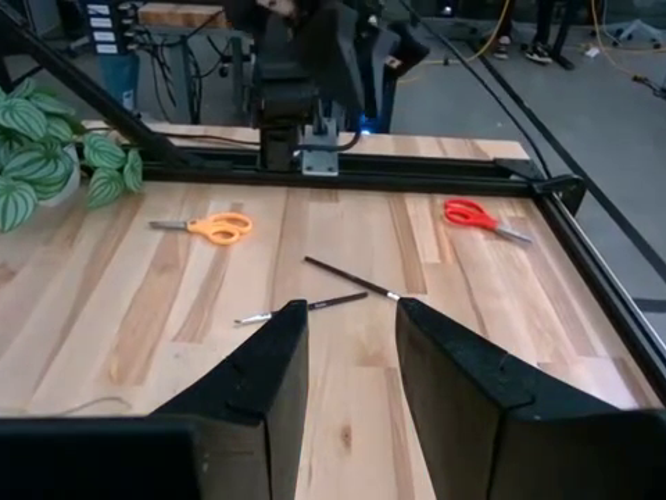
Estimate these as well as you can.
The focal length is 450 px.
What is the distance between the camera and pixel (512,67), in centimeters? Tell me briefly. The camera is separated from pixel (512,67) by 412.9 centimeters.
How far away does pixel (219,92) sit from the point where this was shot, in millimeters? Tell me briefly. Pixel (219,92) sits 2953 millimeters from the camera.
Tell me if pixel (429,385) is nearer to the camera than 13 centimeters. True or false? True.
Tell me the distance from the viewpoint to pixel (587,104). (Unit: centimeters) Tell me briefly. Pixel (587,104) is at a depth of 349.3 centimeters.
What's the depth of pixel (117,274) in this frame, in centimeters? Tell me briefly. Pixel (117,274) has a depth from the camera of 48.4 centimeters.
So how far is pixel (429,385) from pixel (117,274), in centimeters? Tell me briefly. The estimated distance from pixel (117,274) to pixel (429,385) is 46.7 centimeters.
